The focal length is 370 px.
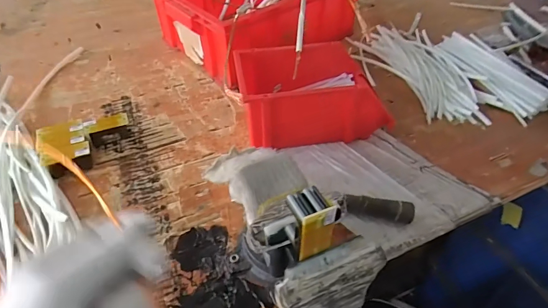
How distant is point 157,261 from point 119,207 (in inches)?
12.68

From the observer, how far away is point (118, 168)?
60.4 centimetres

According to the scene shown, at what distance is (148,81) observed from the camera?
2.646 ft

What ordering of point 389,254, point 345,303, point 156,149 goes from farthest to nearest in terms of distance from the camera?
point 156,149, point 389,254, point 345,303

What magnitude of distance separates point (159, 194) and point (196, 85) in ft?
1.01

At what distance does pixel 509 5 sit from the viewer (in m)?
1.21

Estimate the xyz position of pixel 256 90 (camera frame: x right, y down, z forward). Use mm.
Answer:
(-32, -121, 703)

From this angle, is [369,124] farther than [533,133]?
No

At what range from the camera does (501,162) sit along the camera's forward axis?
62.3cm

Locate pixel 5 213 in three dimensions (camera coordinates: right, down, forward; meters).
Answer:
(-0.374, 0.084, 0.518)

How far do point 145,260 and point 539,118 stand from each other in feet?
2.60

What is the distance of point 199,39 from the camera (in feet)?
2.56

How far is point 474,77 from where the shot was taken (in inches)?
30.89

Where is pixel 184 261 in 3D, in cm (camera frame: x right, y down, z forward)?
(-11.6, 13.8, 47.8)

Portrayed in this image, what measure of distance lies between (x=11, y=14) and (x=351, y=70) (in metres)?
0.98

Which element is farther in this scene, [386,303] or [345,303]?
[386,303]

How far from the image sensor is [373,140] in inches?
25.65

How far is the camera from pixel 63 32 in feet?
3.24

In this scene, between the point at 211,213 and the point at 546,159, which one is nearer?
the point at 211,213

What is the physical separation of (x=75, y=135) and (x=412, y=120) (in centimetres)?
60.6

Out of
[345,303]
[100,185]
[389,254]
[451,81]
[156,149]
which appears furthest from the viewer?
[451,81]

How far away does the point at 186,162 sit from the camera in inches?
24.16

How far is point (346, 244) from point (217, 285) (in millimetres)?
192
